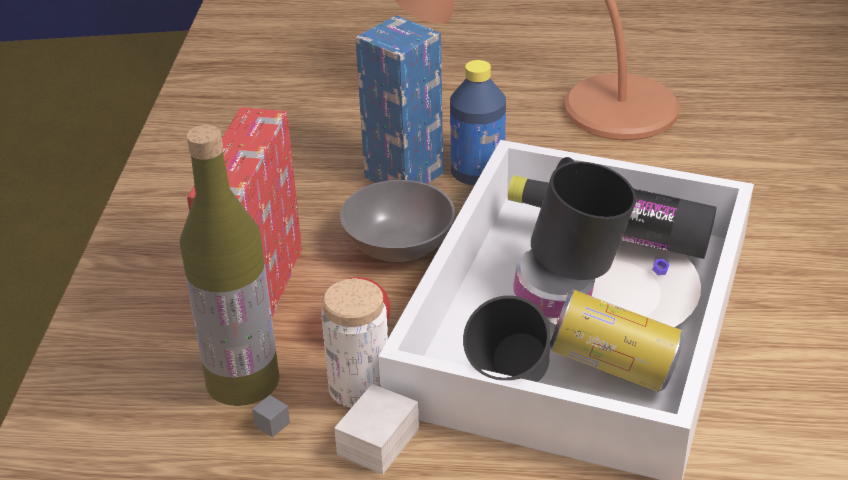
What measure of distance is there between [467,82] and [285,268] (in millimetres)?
319

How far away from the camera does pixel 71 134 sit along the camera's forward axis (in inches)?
132.62

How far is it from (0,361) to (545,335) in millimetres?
1796

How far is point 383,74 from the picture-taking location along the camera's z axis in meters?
1.437

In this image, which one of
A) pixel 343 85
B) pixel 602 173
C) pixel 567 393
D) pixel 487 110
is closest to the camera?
pixel 567 393

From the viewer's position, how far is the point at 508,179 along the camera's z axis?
1.500m

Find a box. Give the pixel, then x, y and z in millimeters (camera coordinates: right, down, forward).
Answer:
[400, 101], at (-27, -161, 1440)

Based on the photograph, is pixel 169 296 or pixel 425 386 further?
pixel 169 296

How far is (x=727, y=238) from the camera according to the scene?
132.3 cm

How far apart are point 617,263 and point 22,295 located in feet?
6.002

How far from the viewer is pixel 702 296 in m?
1.359

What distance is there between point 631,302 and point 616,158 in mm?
292

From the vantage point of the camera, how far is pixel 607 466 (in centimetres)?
117.1

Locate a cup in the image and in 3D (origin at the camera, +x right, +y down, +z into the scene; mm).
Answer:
[508,339], at (86, 101, 1250)

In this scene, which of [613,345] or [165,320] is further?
[165,320]

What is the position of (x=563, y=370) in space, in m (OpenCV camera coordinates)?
(0.144, 0.134, 1.272)

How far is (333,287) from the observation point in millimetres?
1196

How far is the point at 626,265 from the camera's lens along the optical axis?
139.9 cm

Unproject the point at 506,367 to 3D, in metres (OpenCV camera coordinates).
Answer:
(0.083, 0.128, 1.240)
